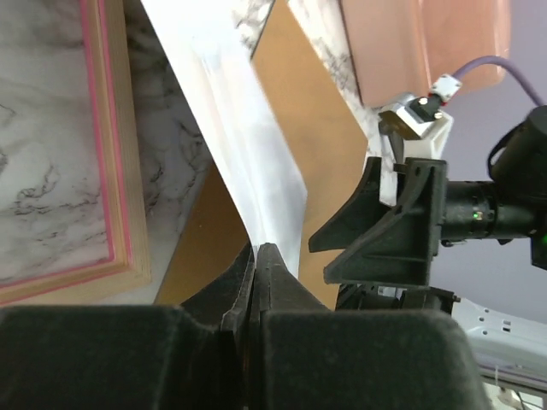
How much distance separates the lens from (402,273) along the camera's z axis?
0.274 m

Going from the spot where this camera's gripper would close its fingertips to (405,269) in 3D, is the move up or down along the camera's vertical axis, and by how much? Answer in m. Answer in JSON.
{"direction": "down", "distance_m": 0.031}

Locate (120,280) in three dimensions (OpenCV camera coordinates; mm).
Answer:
(-104, 48, 224)

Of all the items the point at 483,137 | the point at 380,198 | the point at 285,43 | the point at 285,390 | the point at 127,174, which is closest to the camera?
the point at 285,390

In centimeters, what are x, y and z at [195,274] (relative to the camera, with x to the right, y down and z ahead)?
(-7.1, 5.8, 29.5)

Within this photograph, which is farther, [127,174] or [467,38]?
[467,38]

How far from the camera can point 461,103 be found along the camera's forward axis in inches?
26.82

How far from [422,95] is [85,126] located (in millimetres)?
479

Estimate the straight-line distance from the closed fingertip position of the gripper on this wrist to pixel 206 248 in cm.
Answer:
16.7

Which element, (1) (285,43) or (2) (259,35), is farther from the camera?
(1) (285,43)

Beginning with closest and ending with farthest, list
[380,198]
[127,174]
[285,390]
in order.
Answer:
1. [285,390]
2. [127,174]
3. [380,198]

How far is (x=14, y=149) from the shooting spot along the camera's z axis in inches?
7.62

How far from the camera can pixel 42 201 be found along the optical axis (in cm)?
20.4

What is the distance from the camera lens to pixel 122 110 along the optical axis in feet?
0.805

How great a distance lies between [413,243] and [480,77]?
0.350 meters

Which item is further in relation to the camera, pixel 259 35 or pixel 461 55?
pixel 461 55

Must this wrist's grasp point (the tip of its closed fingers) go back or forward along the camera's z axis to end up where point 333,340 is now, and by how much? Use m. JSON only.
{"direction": "back", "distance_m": 0.117}

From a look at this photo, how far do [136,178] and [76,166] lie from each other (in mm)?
39

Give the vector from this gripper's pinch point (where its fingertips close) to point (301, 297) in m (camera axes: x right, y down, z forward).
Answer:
(0.013, 0.004, -0.064)

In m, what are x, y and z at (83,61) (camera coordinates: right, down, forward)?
(-0.130, -0.100, 0.224)

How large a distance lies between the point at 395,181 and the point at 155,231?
238mm

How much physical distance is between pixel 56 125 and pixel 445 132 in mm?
303

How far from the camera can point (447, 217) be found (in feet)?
0.975

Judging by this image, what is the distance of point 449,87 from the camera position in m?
0.286

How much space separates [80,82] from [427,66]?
471 mm

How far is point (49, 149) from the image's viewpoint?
0.208 m

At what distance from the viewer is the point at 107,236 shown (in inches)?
9.30
